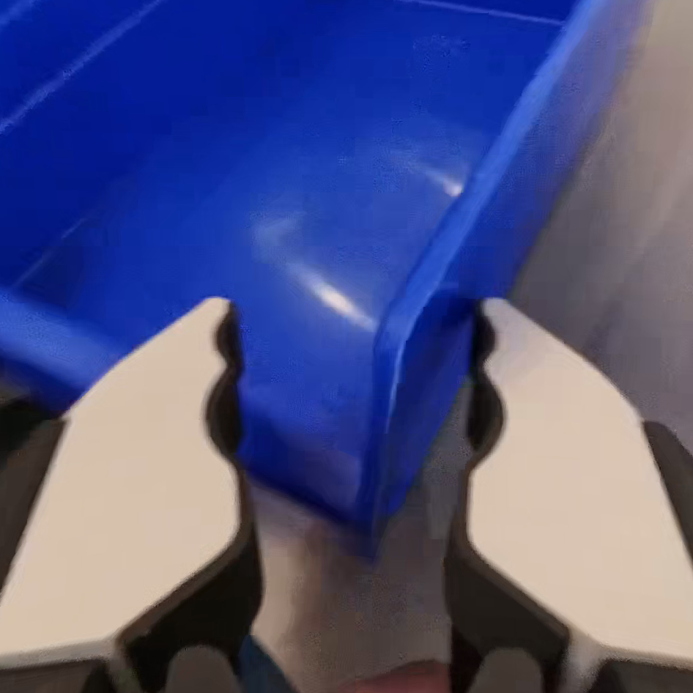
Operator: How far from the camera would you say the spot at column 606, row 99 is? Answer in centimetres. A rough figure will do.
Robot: 23 cm
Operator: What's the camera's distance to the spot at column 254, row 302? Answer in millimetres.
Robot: 225 mm
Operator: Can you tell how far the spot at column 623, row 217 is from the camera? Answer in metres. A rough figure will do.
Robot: 0.22 m
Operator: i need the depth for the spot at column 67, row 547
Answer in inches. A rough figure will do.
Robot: 3 in
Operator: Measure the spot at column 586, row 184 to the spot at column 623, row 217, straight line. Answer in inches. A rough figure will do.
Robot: 1 in
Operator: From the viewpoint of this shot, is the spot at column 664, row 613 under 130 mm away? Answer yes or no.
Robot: Yes
